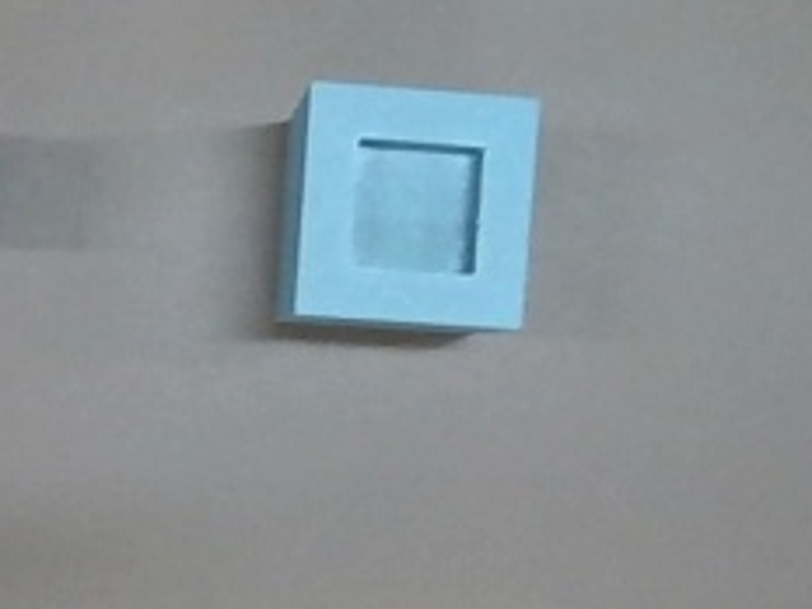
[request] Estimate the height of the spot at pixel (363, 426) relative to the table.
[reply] 0.0 centimetres
